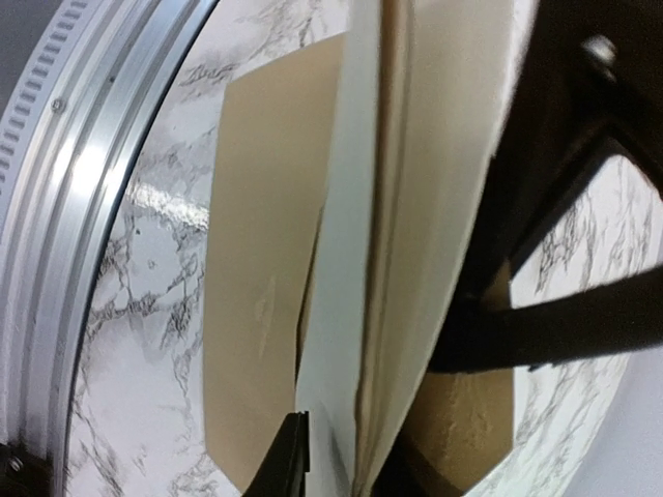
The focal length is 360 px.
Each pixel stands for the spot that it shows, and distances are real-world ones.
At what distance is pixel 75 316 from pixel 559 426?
566 millimetres

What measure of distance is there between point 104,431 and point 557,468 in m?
0.591

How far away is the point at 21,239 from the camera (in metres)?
0.202

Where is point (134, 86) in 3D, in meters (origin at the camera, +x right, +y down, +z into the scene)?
(-0.136, -0.115, 0.216)

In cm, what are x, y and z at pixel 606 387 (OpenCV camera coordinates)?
(43.7, 21.8, 40.1)

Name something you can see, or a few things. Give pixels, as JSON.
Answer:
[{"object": "folded cream-white paper letter", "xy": [414, 207]}]

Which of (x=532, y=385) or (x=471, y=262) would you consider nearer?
(x=471, y=262)

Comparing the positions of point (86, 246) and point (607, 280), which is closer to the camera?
point (86, 246)

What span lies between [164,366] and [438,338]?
0.760ft

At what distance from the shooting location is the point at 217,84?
0.231 m

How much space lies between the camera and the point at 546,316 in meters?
0.048

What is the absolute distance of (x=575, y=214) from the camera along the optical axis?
0.338 metres

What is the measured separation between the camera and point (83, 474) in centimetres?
22.1

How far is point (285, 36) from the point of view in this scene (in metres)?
0.240

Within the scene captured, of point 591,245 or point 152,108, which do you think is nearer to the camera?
point 152,108

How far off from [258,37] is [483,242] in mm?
247

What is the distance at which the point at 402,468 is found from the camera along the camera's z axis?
0.065 m

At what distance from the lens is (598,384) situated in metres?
0.392
